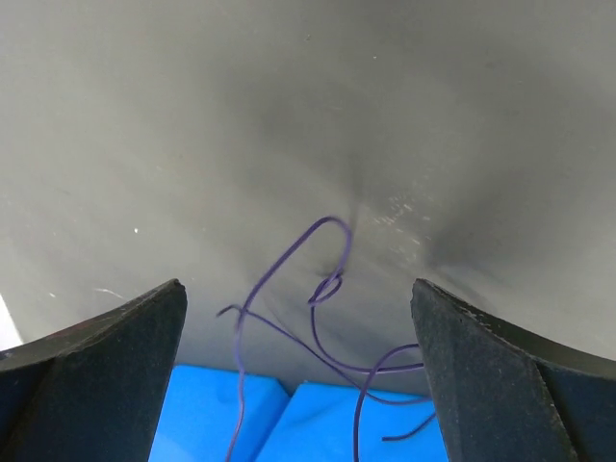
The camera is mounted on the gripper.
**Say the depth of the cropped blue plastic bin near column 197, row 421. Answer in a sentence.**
In camera coordinates, the cropped blue plastic bin near column 197, row 421 has a depth of 273 millimeters.

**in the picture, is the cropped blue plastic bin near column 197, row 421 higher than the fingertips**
No.

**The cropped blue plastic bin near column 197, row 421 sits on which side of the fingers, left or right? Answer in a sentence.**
Compared with the jaws, the cropped blue plastic bin near column 197, row 421 is off to the left.

